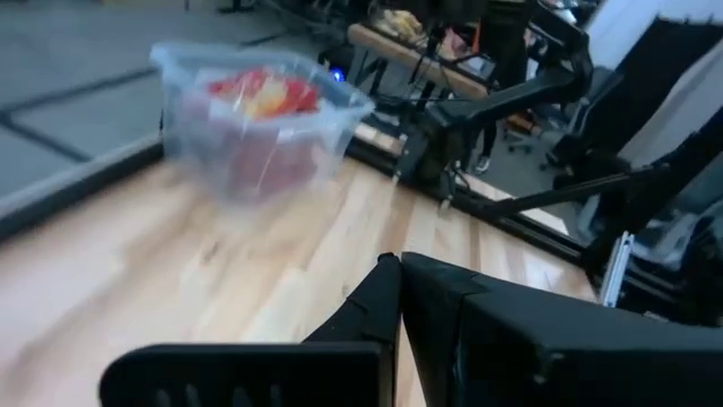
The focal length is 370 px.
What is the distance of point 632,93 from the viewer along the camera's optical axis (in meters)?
2.821

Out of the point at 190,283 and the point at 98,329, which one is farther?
the point at 190,283

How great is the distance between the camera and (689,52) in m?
2.549

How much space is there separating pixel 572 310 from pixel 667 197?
2.619ft

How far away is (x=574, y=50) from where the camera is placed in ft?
2.057

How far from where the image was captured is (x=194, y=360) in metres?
0.035

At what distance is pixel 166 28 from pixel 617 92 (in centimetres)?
387.6

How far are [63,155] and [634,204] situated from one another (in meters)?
2.118

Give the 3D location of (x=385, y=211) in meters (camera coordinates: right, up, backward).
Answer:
(0.036, -0.009, -0.634)

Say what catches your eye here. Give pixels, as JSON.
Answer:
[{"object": "tub", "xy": [259, 119]}]

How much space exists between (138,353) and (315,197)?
22.02 inches

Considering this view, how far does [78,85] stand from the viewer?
2.095 meters

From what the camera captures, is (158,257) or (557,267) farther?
(557,267)

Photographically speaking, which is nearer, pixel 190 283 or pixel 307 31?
pixel 190 283

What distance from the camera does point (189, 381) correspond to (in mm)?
36

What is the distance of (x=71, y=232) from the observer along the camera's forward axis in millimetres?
374

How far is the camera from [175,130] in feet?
1.558

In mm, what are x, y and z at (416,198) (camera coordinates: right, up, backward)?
(100, 16, -714)
